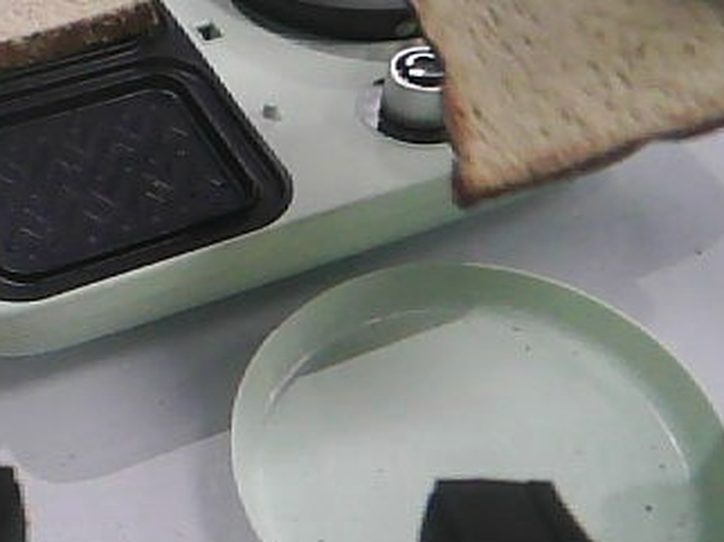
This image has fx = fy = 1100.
the spot at (450, 232) range from camera ... 52 cm.
the spot at (234, 358) camera depth ... 46 cm.
camera-to-spot at (626, 203) distance ... 55 cm.
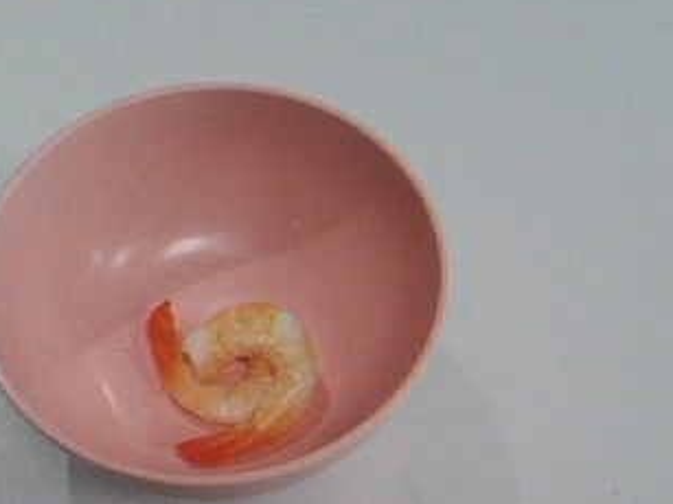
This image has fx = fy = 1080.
the spot at (452, 318) range from camera ... 37 cm.
the spot at (645, 399) camera depth ... 36 cm.
camera-to-spot at (316, 307) distance ... 35 cm.
